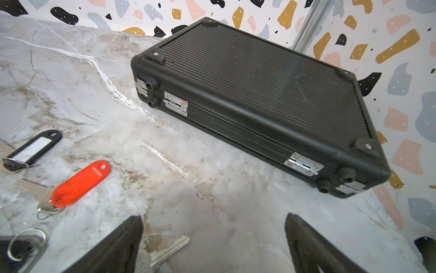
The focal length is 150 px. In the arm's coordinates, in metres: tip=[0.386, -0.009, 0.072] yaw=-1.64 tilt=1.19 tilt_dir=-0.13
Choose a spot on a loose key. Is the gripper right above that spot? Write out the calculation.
Loose key: pixel (162, 252)
Going straight down, the gripper lands at: (205, 240)
Offset right in the picture ≈ -0.035 m
Offset up in the picture ≈ -0.009 m
Picture right, in the arm's axes = (cos(yaw), sin(yaw)) = (cos(-1.64), sin(-1.64)) = (-0.069, -0.998)
Picture up, in the arm's axes = (-sin(yaw), cos(yaw)) = (0.998, -0.069)
Move = offset right × picture right + offset up × picture up = -0.035 × (-0.069, -0.998) + (-0.009) × (0.998, -0.069) = (-0.007, 0.036) m
Target = tip + move = (0.386, -0.009) + (-0.007, 0.036) = (0.379, 0.027) m
Distance to move = √((-0.007)² + 0.036²) = 0.037 m
Lined up (within 0.02 m)? 0.037 ≥ 0.02, so no
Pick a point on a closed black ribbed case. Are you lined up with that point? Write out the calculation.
Closed black ribbed case: pixel (259, 94)
Going straight down, the gripper lands at: (205, 240)
Offset right in the picture ≈ 0.050 m
Offset up in the picture ≈ 0.127 m
Picture right, in the arm's axes = (cos(yaw), sin(yaw)) = (cos(-1.64), sin(-1.64)) = (-0.069, -0.998)
Picture up, in the arm's axes = (-sin(yaw), cos(yaw)) = (0.998, -0.069)
Move = offset right × picture right + offset up × picture up = 0.050 × (-0.069, -0.998) + 0.127 × (0.998, -0.069) = (0.123, -0.059) m
Target = tip + move = (0.386, -0.009) + (0.123, -0.059) = (0.509, -0.068) m
Distance to move = √(0.123² + (-0.059)²) = 0.136 m
Lined up (within 0.02 m)? 0.136 ≥ 0.02, so no
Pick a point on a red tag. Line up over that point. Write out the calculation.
Red tag: pixel (81, 182)
Going straight down, the gripper lands at: (205, 240)
Offset right in the picture ≈ -0.122 m
Offset up in the picture ≈ 0.040 m
Picture right, in the arm's axes = (cos(yaw), sin(yaw)) = (cos(-1.64), sin(-1.64)) = (-0.069, -0.998)
Picture up, in the arm's axes = (-sin(yaw), cos(yaw)) = (0.998, -0.069)
Move = offset right × picture right + offset up × picture up = -0.122 × (-0.069, -0.998) + 0.040 × (0.998, -0.069) = (0.048, 0.119) m
Target = tip + move = (0.386, -0.009) + (0.048, 0.119) = (0.434, 0.110) m
Distance to move = √(0.048² + 0.119²) = 0.128 m
Already lined up (within 0.02 m)? 0.128 ≥ 0.02, so no
